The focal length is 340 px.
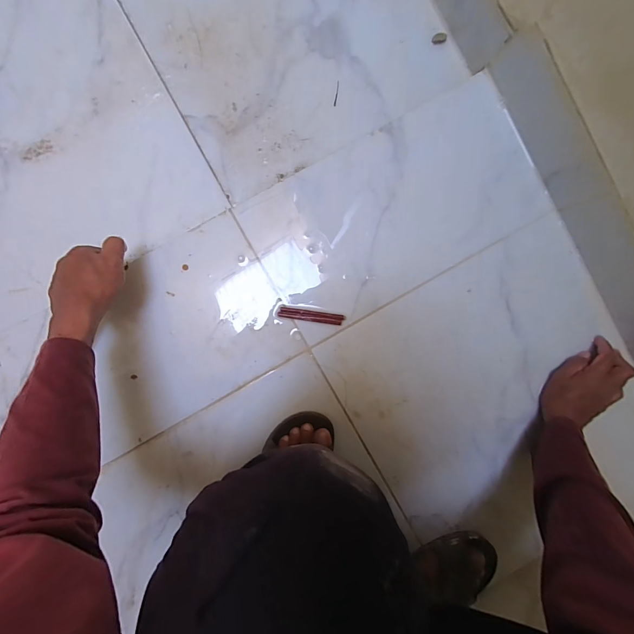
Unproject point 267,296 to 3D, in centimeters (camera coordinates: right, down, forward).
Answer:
(-7.6, -3.2, 51.9)

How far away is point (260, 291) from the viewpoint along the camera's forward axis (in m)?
0.519

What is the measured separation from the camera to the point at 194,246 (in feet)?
1.683

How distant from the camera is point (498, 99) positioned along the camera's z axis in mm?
525

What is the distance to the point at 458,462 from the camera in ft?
1.810

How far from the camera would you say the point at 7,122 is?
0.522 m

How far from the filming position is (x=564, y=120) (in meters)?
0.464

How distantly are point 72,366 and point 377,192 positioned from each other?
0.463 m

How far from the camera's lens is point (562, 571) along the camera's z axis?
361 millimetres

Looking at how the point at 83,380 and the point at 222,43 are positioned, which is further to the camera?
the point at 222,43

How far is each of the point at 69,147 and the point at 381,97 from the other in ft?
1.649

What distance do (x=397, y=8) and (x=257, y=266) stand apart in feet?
1.598

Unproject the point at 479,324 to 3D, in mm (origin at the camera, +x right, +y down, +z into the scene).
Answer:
(266, 13, 548)

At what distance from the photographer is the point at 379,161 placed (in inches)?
20.60

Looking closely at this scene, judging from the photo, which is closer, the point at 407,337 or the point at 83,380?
the point at 83,380

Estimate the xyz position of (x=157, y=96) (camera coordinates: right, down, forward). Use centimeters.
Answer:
(-25.3, -35.1, 53.4)

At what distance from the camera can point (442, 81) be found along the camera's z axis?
53.7 centimetres

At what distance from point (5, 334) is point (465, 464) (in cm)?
74.4

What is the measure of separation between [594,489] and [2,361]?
2.721ft

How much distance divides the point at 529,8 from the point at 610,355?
1.648 ft

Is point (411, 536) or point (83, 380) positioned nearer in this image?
point (83, 380)
